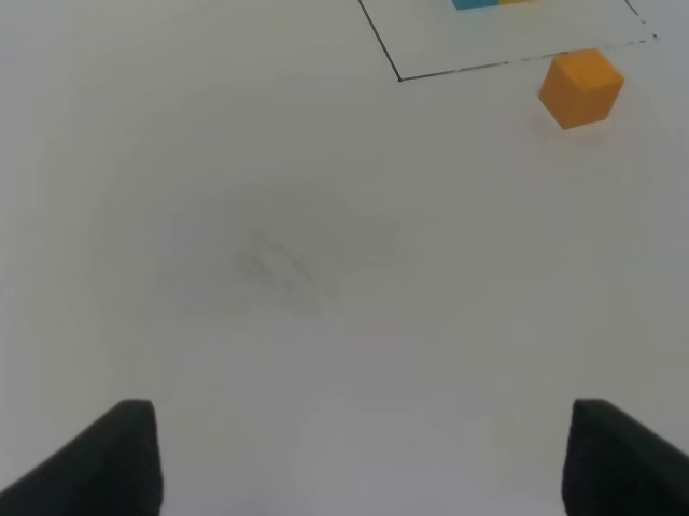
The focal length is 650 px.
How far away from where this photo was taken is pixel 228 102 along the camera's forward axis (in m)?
0.495

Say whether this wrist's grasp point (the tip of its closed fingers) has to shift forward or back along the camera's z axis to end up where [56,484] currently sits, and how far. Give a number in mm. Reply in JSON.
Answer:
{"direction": "back", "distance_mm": 35}

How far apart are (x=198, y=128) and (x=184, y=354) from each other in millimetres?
182

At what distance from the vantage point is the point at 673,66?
1.801ft

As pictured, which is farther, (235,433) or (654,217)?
(654,217)

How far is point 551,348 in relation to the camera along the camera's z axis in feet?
1.286

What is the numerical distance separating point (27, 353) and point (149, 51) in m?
0.267

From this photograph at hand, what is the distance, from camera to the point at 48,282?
398mm

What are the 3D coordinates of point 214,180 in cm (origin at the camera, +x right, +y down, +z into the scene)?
(-9.4, -5.7, 45.2)

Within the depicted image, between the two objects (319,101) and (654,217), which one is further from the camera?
(319,101)

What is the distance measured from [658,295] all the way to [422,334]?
15.6 cm

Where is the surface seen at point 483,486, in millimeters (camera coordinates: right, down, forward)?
(70, 117, 343)

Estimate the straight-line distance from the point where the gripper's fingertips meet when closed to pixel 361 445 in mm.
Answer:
238

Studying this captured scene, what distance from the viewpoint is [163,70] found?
51.0cm

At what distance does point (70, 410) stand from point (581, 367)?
288 millimetres

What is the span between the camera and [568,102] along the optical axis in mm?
484

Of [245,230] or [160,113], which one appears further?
[160,113]

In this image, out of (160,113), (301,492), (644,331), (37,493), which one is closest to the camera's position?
(37,493)

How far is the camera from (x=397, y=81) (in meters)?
0.519

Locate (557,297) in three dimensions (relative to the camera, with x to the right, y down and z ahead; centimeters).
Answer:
(13.0, 2.2, 41.3)

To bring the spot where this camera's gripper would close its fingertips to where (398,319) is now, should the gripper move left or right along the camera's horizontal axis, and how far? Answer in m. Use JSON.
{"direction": "right", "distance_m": 0.026}

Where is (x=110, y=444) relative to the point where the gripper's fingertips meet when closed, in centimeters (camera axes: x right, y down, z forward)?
(-4.0, -0.2, -2.4)

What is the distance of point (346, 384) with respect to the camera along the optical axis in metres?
0.371

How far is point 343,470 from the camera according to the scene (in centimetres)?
34.4

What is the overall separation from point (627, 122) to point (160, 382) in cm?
39.0

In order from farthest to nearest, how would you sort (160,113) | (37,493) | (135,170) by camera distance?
1. (160,113)
2. (135,170)
3. (37,493)

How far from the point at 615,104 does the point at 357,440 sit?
13.46 inches
